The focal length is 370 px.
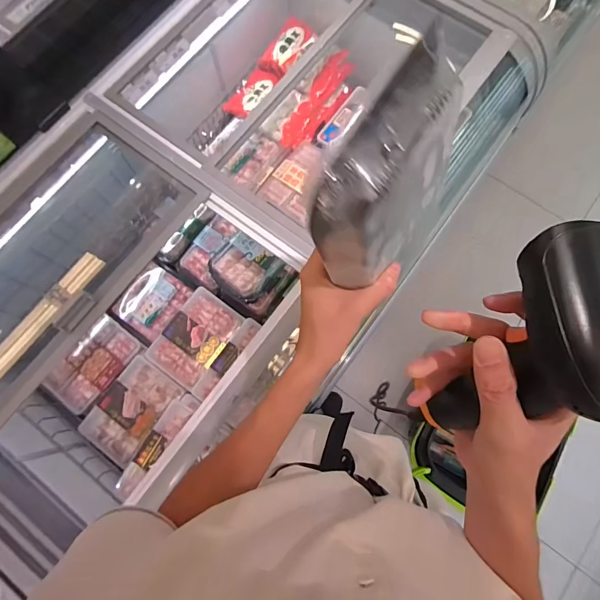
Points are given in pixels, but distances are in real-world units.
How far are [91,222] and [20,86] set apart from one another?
0.309 metres

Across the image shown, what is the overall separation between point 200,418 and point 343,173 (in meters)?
0.567

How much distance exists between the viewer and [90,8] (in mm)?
840

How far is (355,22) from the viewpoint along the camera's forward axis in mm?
974

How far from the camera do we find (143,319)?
3.460ft

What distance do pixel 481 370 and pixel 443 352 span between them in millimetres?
42

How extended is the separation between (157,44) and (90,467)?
99.0 centimetres

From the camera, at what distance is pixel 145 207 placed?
3.604 ft

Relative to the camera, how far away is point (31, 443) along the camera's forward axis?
30.83 inches

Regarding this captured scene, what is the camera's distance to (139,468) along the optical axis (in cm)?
82.1

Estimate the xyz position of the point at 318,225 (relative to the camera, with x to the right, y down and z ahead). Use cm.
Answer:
(1.2, -4.8, 24.1)

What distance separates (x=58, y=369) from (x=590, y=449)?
1935 mm

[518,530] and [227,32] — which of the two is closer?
[518,530]

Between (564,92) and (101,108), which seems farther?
(564,92)

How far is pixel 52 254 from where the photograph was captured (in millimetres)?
910

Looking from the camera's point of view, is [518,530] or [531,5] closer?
[518,530]

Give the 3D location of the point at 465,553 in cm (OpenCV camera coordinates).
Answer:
(13.2, 20.3, 29.8)

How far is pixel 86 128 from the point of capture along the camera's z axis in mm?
799

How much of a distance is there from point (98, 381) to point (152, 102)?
0.723 metres

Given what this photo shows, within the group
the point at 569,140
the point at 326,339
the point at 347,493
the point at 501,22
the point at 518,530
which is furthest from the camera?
the point at 569,140

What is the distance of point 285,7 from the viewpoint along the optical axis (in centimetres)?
107.6

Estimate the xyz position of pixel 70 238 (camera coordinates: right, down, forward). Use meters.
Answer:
(-0.569, -0.153, 0.926)

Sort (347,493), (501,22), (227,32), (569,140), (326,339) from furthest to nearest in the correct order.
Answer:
(569,140) → (227,32) → (501,22) → (347,493) → (326,339)
